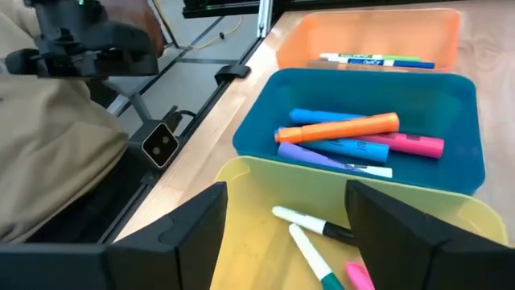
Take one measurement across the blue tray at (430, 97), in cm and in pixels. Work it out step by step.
Actual size ~ 18.9 cm
Edge pixels: (257, 99), (479, 137)
Size in pixels = sqrt((479 - 257)**2 + (137 - 99)**2) = 225 px
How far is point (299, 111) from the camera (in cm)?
31.1
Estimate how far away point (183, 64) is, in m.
2.31
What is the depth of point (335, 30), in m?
0.39
